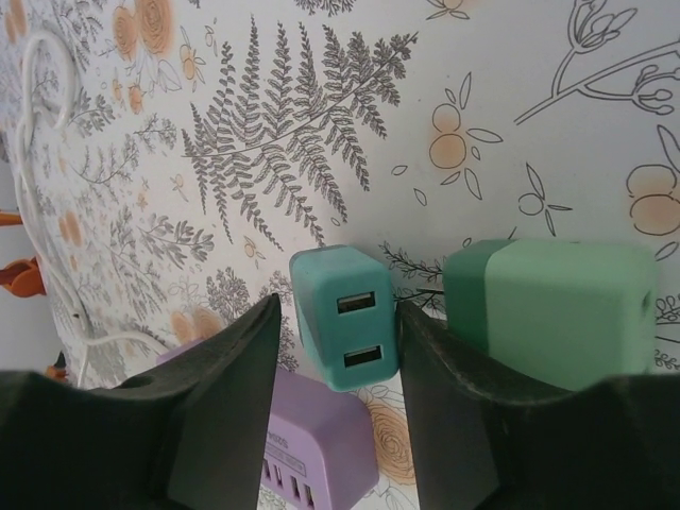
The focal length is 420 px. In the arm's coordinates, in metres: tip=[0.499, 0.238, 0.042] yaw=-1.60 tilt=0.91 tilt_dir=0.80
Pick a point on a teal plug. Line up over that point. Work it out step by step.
Teal plug: at (345, 329)
Spot straight below the gripper: (337, 307)
Offset right in the picture ≈ 0.012 m
Offset up in the picture ≈ -0.002 m
Picture right, in the arm's axes = (cos(yaw), sin(yaw)) = (cos(-1.60), sin(-1.60)) = (-0.029, -1.000)
Picture up, in the arm's axes = (-sin(yaw), cos(yaw)) = (1.000, -0.029)
Move = offset right × picture right + offset up × picture up = 0.012 × (-0.029, -1.000) + (-0.002) × (1.000, -0.029) = (-0.002, -0.012) m
New position = tip + move = (0.499, 0.238) + (-0.002, -0.012) = (0.497, 0.226) m
Length of the move = √((-0.002)² + (-0.012)²) = 0.012 m
Lined up to begin with (within 0.02 m)? 0.012 < 0.02, so yes
